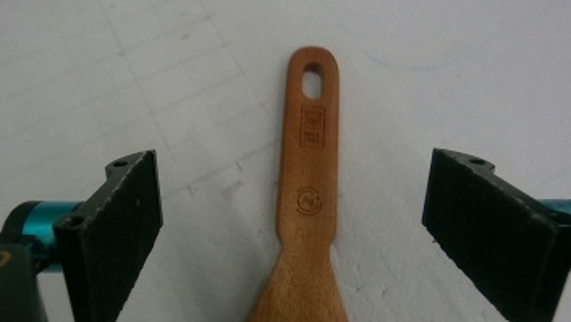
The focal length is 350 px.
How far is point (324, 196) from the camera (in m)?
0.142
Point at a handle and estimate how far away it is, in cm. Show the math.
Pixel: (309, 159)
Edges: (282, 148), (337, 150)
Size in the image = sqrt((337 - 282)^2 + (150 - 148)^2) = 55 px
Physical size ≈ 2.4 cm
Distance from the camera = focal length * physical size / size in the image = 350 * 2.4 / 55 = 15.3 cm
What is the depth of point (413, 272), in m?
0.142
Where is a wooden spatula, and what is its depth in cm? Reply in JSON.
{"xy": [296, 321], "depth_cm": 12.8}
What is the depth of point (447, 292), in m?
0.140
